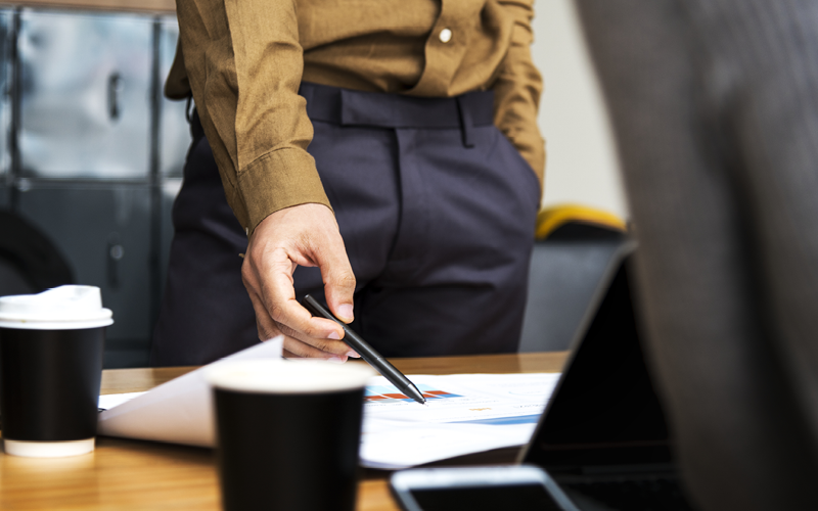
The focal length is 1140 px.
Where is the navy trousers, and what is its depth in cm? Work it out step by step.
Position in the image: (391, 230)
Edges: (170, 276), (538, 196)
Span in the image = sqrt((538 - 170)^2 + (276 - 196)^2) = 377 px
Actual span: about 40.8 cm
Depth = focal length * actual span / span in the image = 1140 * 40.8 / 377 = 123.4 cm
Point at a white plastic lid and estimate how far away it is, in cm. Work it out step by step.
Position in the image: (288, 375)
Edges: (207, 375), (372, 375)
Span in the image = 372 - 207 = 165 px
Actual span: about 8.2 cm
Depth = focal length * actual span / span in the image = 1140 * 8.2 / 165 = 56.7 cm
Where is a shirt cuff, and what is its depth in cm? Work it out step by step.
Position in the image: (279, 184)
Edges: (243, 198), (315, 169)
Span in the image = sqrt((315 - 243)^2 + (198 - 169)^2) = 78 px
Actual span: about 7.1 cm
Depth = focal length * actual span / span in the image = 1140 * 7.1 / 78 = 103.8 cm
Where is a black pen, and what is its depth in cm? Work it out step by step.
Position in the image: (367, 352)
Edges: (304, 296), (424, 403)
Span in the image = sqrt((424 - 304)^2 + (403 - 296)^2) = 161 px
Actual span: about 12.3 cm
Depth = focal length * actual span / span in the image = 1140 * 12.3 / 161 = 87.1 cm
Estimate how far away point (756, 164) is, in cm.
49.3
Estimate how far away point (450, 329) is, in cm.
128.8
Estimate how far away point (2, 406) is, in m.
0.716
